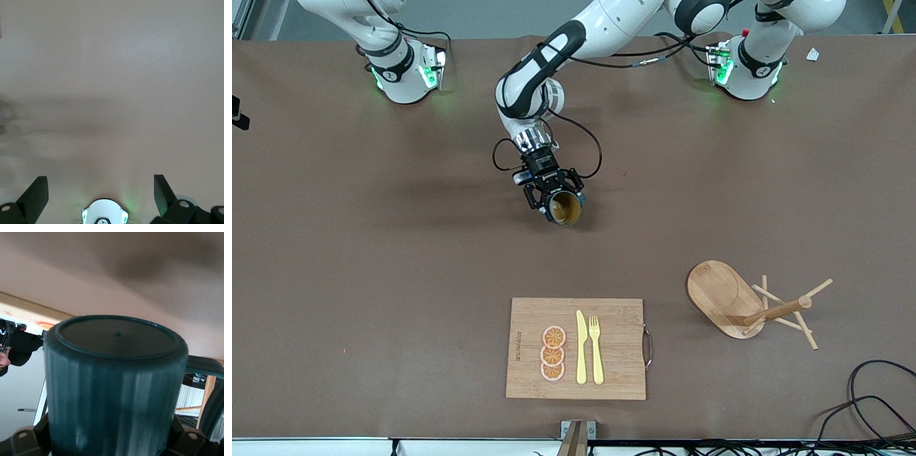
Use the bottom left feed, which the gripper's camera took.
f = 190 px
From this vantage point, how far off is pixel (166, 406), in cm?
8.6 centimetres
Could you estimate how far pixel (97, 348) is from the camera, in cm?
8.0 centimetres
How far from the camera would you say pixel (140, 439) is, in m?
0.087 metres
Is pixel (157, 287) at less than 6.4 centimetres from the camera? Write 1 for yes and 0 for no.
0
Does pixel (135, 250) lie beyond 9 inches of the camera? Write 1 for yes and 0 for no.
0
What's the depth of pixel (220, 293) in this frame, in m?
0.115 metres
